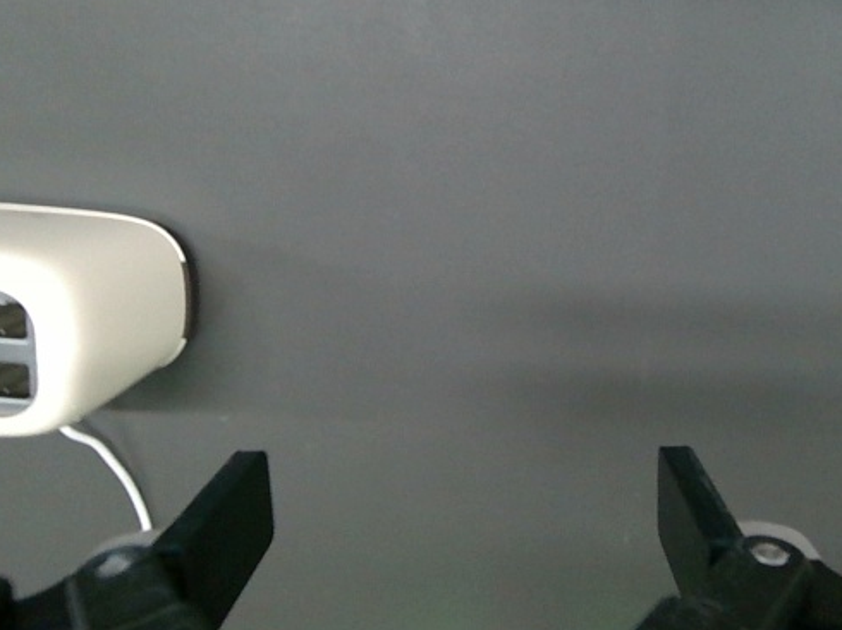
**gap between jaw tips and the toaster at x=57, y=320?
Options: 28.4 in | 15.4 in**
15.4 in

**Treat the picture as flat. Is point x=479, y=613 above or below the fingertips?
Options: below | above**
below

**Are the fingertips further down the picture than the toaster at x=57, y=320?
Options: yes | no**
yes

